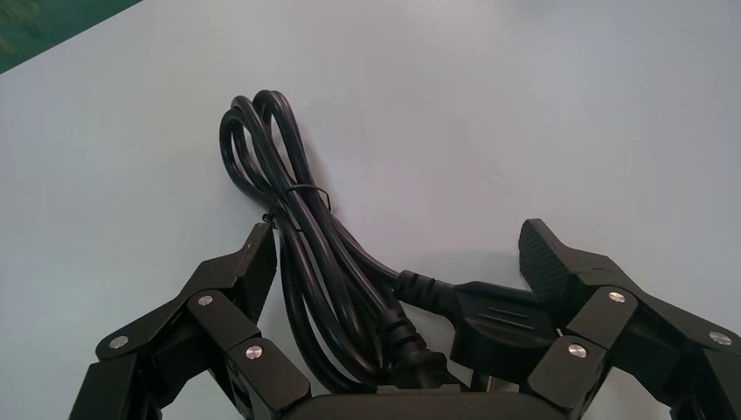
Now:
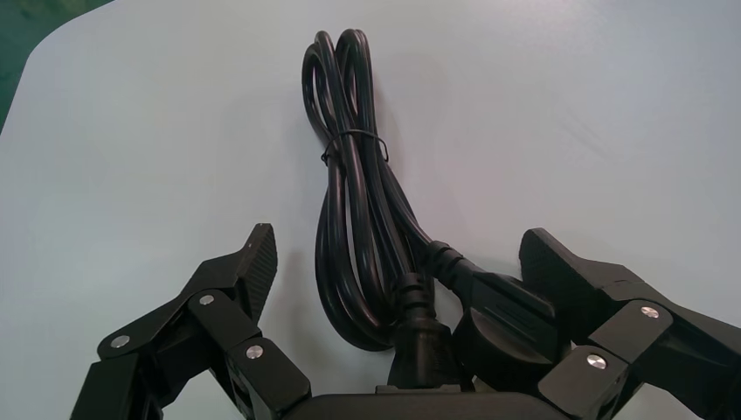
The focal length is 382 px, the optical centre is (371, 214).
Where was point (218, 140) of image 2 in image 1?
[155, 201]
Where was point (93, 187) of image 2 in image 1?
[29, 261]
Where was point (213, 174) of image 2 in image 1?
[151, 238]
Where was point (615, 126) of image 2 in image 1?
[530, 161]
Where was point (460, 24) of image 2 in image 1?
[382, 65]
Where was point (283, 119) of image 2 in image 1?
[218, 175]
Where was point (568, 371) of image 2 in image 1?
on the gripper
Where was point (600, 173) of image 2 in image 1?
[519, 210]
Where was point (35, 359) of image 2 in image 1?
out of view
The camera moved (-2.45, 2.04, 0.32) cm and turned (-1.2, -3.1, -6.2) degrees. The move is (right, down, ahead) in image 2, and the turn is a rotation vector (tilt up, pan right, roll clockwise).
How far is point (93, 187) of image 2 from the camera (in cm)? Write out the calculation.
Same point in image 1: (29, 261)
Lens distortion: small
With the camera's turn undone = (29, 261) rotated by (1.2, 3.1, 6.2) degrees = (62, 217)
Disparity in x = 62 − 93 = -31 px
Pixels from centre = 62 − 371 = -309 px
Depth = (focal length × move right − pixels from centre × move ahead) ÷ disparity = (382 × (-2.45) − (-309) × 0.32) ÷ (-31) = (-935.9 − (-98.88)) ÷ (-31) = -837.02 ÷ (-31) = 27.0 cm
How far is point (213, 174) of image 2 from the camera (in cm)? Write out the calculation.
Same point in image 1: (151, 238)
Lens distortion: small
With the camera's turn undone = (151, 238) rotated by (1.2, 3.1, 6.2) degrees = (177, 207)
Disparity in x = 177 − 213 = -36 px
Pixels from centre = 177 − 371 = -194 px
Depth = (focal length × move right − pixels from centre × move ahead) ÷ disparity = (382 × (-2.45) − (-194) × 0.32) ÷ (-36) = (-935.9 − (-62.08)) ÷ (-36) = -873.82 ÷ (-36) = 24.3 cm
